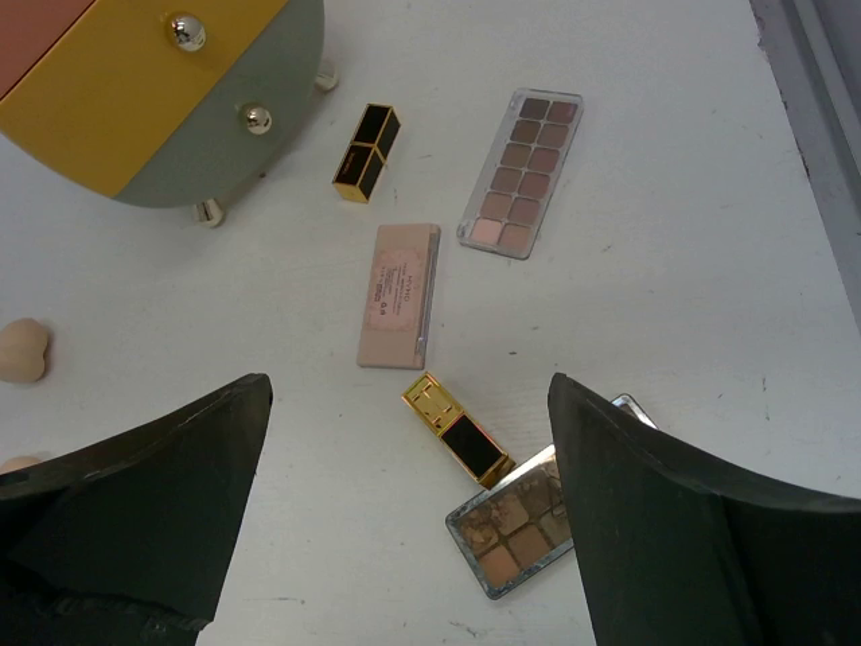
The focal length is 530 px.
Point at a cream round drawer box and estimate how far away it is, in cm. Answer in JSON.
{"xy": [162, 93], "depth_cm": 32.9}
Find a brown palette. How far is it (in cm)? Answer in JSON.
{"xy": [525, 534], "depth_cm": 29.2}
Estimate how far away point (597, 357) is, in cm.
32.0
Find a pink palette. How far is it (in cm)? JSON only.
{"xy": [400, 295], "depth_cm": 36.1}
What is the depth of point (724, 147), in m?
0.341
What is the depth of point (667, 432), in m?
0.296
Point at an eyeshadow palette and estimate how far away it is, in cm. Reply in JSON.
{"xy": [522, 172], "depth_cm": 37.2}
